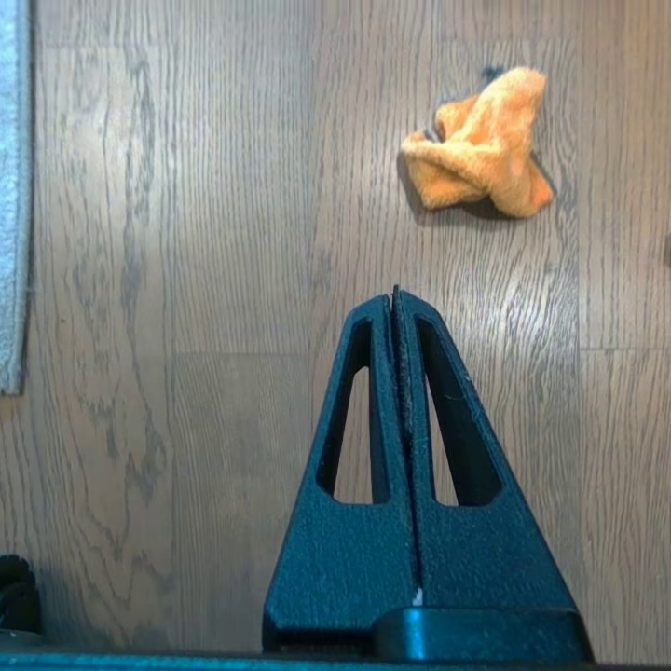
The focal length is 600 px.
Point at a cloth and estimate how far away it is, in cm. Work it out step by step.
Pixel: (477, 144)
Endpoints: (401, 151), (533, 141)
Span in the image = √((533 − 401)² + (151 − 141)²) = 132 px
Physical span ≈ 11.3 cm
Distance = focal length × physical span ÷ span in the image = 600 × 11.3 ÷ 132 = 51.4 cm
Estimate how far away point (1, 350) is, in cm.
55.5
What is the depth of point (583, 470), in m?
0.551
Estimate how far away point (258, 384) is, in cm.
55.9
